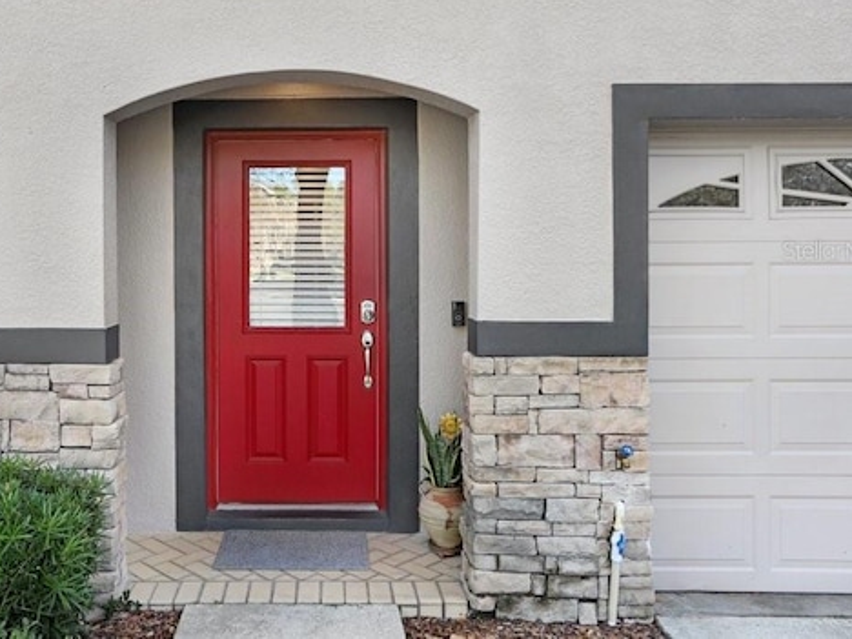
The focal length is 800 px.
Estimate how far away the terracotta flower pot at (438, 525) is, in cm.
432.4
